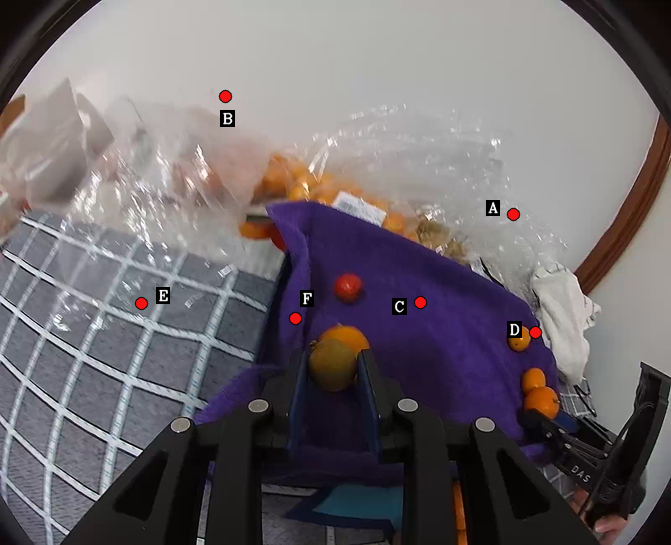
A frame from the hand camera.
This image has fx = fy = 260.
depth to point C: 9.7 inches
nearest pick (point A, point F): point F
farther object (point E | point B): point B
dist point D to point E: 16.6 inches
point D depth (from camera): 10.3 inches
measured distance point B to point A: 17.9 inches
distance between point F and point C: 5.6 inches
